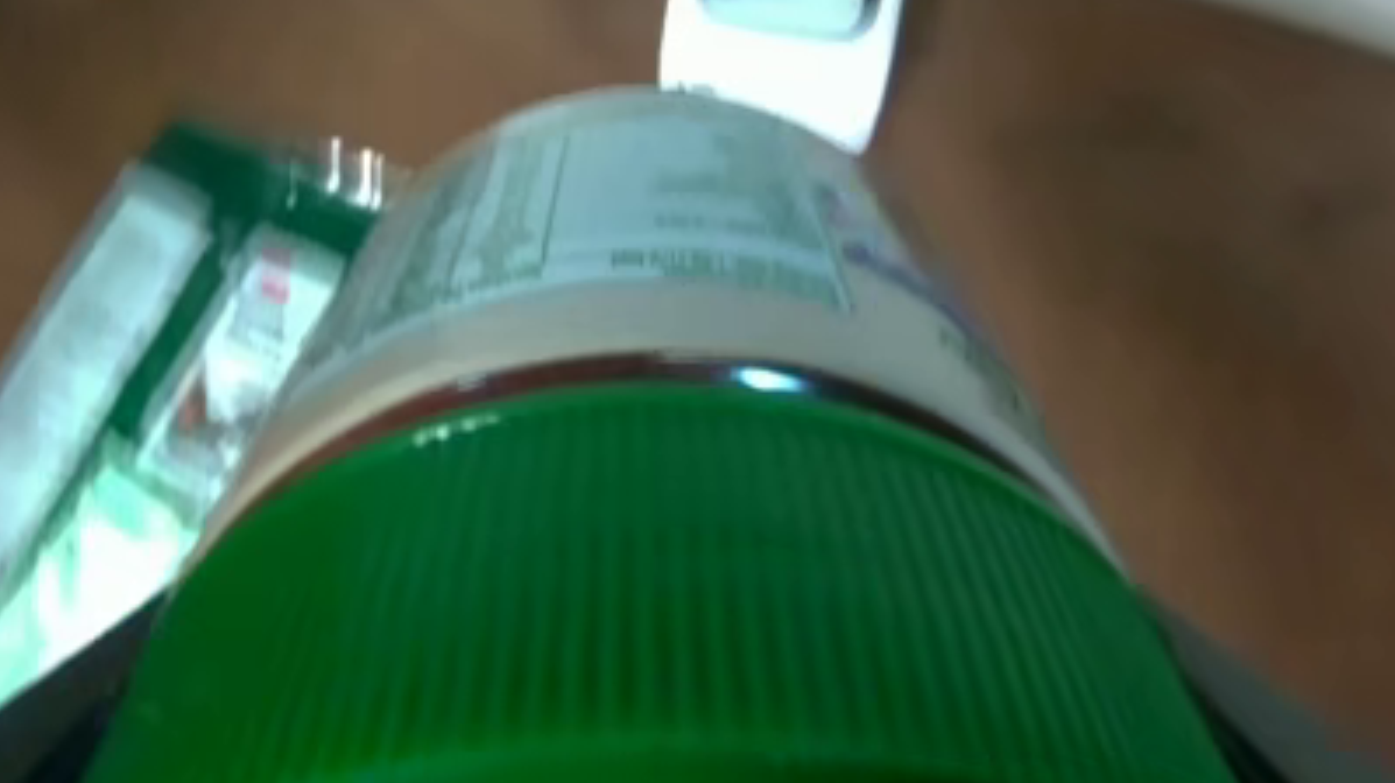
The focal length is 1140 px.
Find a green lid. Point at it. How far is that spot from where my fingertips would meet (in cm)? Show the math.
Where the fingertips would meet: at (640, 673), depth ≈ 9.5 cm
Green lid: at (659, 634), depth ≈ 5.2 cm
Forward = object depth - fingertip depth = 5.2 - 9.5 = -4.3 cm
Right of the fingertips ≈ 0.1 cm
Down from the fingertips ≈ -1.8 cm
Straight-line distance = √(forward² + right² + down²) = √((-4.3)² + 0.1² + (-1.8)²) = 4.7 cm
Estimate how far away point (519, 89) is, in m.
0.504
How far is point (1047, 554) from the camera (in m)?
0.064
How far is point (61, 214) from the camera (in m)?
0.491
